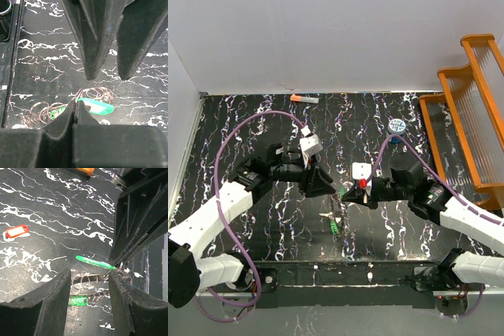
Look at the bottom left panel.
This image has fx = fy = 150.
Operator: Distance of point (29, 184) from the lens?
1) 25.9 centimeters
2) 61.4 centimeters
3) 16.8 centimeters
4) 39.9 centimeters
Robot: 4)
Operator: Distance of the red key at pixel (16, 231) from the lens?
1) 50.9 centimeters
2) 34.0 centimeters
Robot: 2)
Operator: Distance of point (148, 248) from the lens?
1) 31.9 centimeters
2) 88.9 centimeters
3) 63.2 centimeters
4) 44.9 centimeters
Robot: 4)
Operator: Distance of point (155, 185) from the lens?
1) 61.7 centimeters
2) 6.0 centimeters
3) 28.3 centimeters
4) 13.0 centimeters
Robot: 4)
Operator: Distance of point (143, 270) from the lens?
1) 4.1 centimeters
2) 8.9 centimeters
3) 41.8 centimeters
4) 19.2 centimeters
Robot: 3)
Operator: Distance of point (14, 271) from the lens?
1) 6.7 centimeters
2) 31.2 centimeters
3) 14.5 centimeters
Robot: 2)
